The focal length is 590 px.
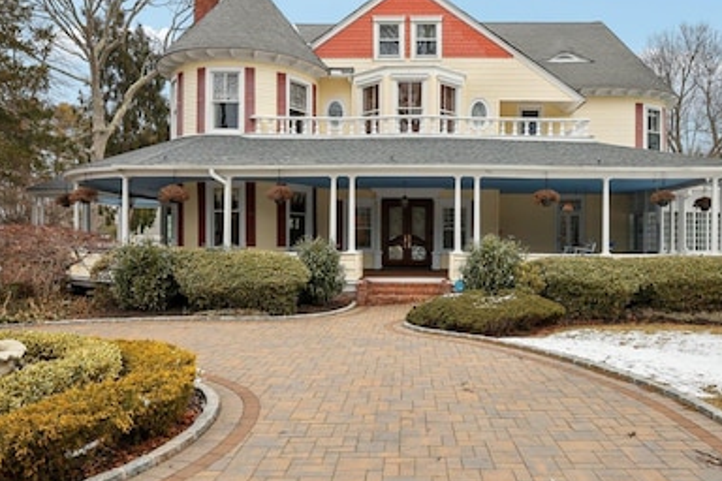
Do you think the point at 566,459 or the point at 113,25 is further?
the point at 113,25

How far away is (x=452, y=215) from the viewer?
19799 mm

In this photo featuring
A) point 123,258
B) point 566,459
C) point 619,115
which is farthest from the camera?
point 619,115

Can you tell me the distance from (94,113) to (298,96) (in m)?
12.8

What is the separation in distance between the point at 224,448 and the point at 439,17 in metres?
17.9

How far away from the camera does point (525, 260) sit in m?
13.1

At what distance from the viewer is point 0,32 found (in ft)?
63.6

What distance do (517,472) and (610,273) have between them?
9.01m

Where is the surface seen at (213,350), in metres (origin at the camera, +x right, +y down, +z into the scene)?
(-2.32, 1.75, 9.62)

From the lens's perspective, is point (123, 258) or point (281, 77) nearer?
point (123, 258)

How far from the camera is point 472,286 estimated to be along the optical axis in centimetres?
1301

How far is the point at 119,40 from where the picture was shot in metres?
28.5

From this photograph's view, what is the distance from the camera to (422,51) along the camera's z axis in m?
20.2

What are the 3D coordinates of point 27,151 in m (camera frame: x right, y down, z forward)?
(-10.52, -2.84, 19.75)

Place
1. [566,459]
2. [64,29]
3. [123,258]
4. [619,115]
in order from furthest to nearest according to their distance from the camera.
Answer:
1. [64,29]
2. [619,115]
3. [123,258]
4. [566,459]

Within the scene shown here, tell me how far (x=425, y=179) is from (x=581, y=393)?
1080cm

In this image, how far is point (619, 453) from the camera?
192 inches

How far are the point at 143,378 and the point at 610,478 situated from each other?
161 inches

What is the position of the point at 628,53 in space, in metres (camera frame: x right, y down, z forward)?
(10.78, -7.53, 22.96)

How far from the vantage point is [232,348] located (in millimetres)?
9751

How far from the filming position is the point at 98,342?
7.21m

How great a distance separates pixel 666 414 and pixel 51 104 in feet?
82.8

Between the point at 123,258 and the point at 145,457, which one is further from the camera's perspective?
the point at 123,258
